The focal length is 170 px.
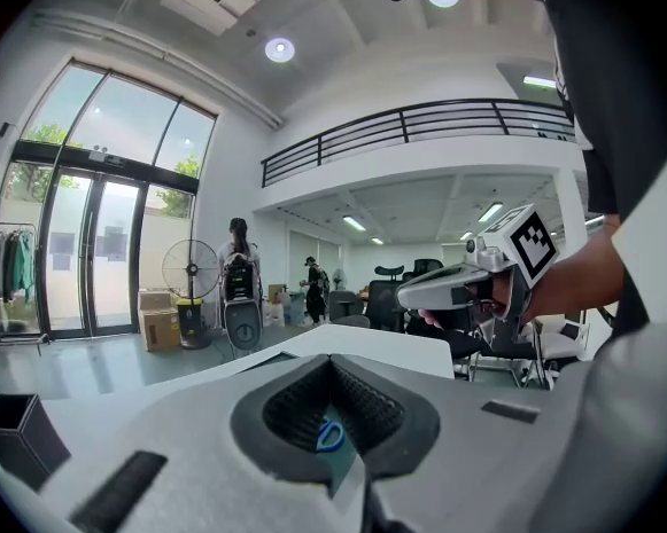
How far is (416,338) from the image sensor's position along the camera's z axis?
0.700 metres

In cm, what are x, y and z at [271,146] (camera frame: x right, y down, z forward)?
(-161.9, -321.8, 392.4)

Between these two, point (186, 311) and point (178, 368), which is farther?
point (186, 311)

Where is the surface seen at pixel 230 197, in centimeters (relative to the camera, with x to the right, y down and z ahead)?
(-219.0, -148.4, 322.6)

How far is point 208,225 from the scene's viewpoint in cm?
285.2

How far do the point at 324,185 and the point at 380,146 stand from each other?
1.181m

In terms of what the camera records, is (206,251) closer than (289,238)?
Yes

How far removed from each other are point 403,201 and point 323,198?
181.6 cm

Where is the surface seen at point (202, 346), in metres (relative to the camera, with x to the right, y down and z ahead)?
(-1.881, 1.160, 1.992)

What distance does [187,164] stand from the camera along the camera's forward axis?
2.539 metres

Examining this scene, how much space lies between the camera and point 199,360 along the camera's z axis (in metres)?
1.663

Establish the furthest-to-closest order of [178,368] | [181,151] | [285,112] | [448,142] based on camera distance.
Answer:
[285,112]
[181,151]
[448,142]
[178,368]

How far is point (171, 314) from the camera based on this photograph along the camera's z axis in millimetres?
1813

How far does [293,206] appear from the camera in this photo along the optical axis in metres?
4.327

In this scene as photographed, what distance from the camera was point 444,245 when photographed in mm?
5543

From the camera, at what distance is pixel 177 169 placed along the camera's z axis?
2.373 meters

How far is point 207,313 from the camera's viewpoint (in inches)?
102.78

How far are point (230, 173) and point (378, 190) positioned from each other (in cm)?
318.2

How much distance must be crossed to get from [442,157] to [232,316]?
10.653 ft

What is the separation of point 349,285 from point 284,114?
6.186 metres

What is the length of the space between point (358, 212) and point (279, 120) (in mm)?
3281

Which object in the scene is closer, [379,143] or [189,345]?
[189,345]

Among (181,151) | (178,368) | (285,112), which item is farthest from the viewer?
(285,112)
